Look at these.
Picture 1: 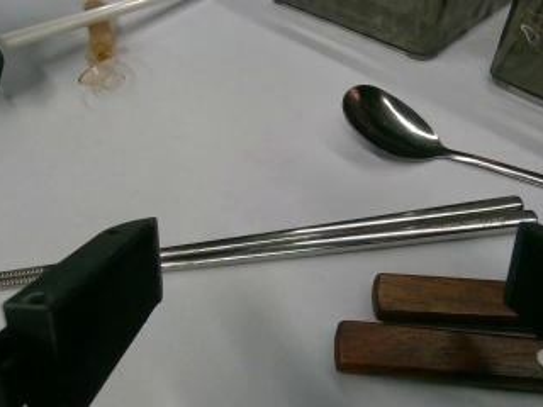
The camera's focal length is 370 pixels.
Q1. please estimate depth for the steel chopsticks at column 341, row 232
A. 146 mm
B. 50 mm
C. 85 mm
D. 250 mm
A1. A. 146 mm

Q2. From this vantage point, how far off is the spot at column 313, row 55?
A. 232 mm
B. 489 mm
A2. A. 232 mm

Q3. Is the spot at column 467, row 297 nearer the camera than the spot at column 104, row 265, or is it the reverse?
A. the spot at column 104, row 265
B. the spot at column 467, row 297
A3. A. the spot at column 104, row 265

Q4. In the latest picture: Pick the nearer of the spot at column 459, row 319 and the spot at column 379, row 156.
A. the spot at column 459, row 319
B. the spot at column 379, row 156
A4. A. the spot at column 459, row 319

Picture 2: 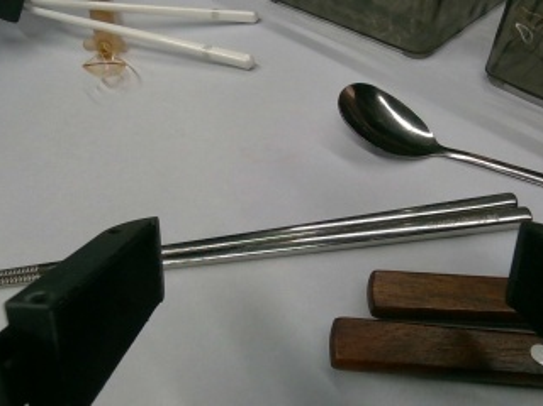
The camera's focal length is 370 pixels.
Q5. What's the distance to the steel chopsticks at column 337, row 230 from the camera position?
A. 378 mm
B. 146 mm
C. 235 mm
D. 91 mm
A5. B. 146 mm

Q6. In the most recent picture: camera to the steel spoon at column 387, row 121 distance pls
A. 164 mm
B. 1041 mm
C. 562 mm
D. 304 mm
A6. A. 164 mm

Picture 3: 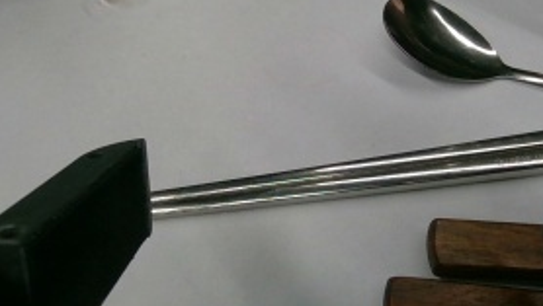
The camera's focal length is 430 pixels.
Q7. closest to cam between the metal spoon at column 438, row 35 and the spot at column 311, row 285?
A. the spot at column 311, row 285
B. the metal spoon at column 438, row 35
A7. A. the spot at column 311, row 285

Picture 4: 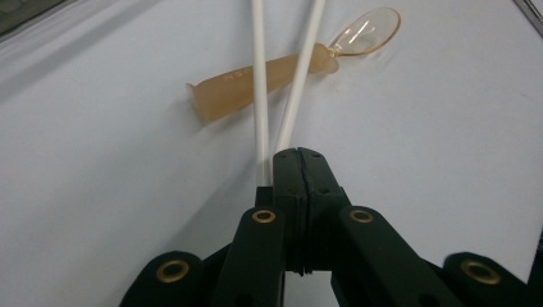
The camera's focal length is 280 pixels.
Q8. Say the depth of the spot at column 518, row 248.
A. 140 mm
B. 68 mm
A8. A. 140 mm

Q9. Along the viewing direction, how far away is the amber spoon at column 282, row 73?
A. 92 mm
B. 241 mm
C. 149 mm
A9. C. 149 mm

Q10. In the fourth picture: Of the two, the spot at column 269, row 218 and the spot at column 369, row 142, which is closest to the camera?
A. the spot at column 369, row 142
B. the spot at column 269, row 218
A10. B. the spot at column 269, row 218

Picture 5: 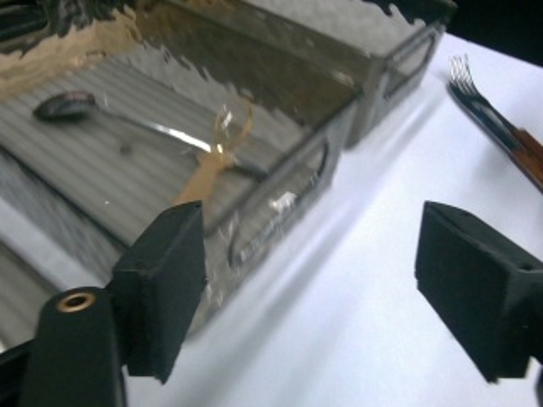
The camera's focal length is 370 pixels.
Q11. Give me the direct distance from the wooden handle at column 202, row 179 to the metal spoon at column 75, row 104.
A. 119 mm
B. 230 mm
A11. A. 119 mm

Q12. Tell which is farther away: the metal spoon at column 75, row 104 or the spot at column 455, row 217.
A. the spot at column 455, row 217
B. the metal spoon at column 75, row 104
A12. B. the metal spoon at column 75, row 104

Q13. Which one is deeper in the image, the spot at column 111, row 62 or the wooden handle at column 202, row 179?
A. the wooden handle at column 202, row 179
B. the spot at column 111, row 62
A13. B. the spot at column 111, row 62

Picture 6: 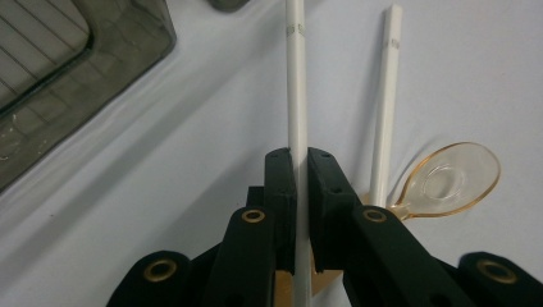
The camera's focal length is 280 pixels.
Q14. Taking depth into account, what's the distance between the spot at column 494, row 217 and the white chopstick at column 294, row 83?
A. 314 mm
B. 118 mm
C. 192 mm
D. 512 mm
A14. B. 118 mm

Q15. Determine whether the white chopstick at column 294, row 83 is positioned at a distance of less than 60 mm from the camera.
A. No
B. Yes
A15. A. No

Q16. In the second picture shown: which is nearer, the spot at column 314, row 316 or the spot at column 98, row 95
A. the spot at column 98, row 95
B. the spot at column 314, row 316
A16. B. the spot at column 314, row 316

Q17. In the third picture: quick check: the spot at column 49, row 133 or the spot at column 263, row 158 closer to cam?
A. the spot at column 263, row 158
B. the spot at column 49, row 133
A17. A. the spot at column 263, row 158

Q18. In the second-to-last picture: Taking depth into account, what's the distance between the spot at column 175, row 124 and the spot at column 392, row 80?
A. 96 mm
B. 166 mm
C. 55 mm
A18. B. 166 mm

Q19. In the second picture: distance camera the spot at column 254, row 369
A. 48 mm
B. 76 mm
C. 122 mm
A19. C. 122 mm

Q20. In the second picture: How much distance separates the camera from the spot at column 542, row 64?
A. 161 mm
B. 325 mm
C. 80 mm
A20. A. 161 mm

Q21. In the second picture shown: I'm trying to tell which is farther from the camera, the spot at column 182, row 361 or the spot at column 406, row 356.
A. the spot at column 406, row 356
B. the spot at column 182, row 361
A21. B. the spot at column 182, row 361

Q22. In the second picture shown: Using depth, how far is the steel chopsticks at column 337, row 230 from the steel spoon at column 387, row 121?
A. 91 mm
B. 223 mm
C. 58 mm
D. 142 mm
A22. C. 58 mm

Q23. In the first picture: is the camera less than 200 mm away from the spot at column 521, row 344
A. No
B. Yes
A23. B. Yes

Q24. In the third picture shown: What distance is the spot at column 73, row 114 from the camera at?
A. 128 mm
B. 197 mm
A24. B. 197 mm

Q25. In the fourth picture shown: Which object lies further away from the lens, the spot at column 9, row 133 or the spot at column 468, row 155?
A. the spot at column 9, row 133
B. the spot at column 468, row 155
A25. B. the spot at column 468, row 155

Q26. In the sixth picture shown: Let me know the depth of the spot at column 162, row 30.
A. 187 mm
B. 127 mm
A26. B. 127 mm

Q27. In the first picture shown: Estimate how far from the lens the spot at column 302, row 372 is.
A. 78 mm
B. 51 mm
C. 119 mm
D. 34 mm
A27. C. 119 mm

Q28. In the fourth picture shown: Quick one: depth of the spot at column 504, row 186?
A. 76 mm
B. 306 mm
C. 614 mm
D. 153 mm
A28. D. 153 mm

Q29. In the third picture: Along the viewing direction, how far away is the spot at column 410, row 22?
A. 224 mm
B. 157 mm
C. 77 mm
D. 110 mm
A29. B. 157 mm

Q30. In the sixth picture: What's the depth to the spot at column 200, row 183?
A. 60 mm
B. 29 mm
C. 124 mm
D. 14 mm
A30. C. 124 mm

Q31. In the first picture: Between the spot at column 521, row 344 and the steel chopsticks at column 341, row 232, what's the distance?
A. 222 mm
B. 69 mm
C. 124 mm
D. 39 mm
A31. B. 69 mm

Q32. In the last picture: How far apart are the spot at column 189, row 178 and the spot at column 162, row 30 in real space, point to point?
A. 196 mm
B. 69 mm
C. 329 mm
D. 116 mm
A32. B. 69 mm

